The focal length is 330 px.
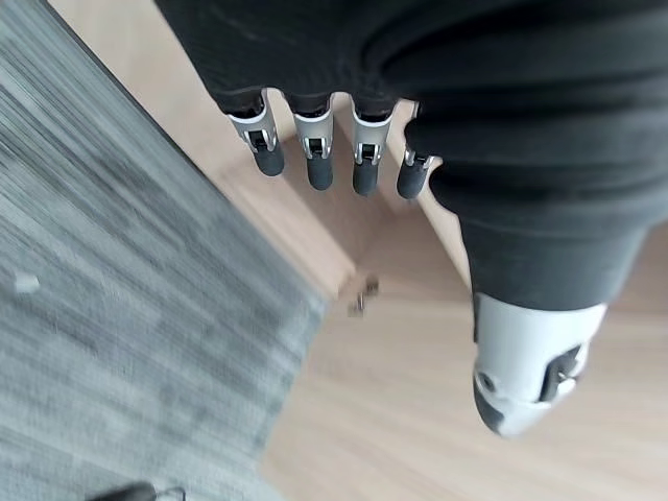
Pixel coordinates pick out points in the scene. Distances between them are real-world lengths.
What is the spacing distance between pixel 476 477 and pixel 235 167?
25.21 inches

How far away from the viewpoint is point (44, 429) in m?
0.491

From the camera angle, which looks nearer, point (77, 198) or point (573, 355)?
point (573, 355)

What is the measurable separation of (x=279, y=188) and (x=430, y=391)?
498 millimetres

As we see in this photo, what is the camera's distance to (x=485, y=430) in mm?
448

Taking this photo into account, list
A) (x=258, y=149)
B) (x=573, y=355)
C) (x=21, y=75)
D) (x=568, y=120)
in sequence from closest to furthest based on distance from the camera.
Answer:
(x=568, y=120)
(x=573, y=355)
(x=258, y=149)
(x=21, y=75)

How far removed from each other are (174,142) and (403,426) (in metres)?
0.657

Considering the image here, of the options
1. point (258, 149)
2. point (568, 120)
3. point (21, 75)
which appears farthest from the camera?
point (21, 75)

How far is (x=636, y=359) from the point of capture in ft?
1.294

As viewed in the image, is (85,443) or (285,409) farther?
(285,409)

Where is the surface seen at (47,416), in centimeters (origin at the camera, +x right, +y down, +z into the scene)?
(-44.9, 22.4, 49.5)

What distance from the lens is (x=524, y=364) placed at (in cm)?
6.8

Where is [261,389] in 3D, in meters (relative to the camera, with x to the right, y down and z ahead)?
(-0.184, 0.274, 0.746)

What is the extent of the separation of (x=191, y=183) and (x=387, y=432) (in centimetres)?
58.7

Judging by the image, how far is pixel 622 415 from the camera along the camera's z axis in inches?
14.71

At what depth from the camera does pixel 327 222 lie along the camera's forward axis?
31.23 inches

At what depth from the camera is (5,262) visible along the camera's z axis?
1.539ft

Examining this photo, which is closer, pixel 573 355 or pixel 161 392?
pixel 573 355

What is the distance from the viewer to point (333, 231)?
805 mm

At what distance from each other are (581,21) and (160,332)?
69.2 cm

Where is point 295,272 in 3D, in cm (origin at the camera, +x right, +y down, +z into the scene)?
(-11.6, 0.8, 81.7)

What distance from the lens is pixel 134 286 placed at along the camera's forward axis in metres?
0.580

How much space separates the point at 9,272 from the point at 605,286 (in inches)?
26.45
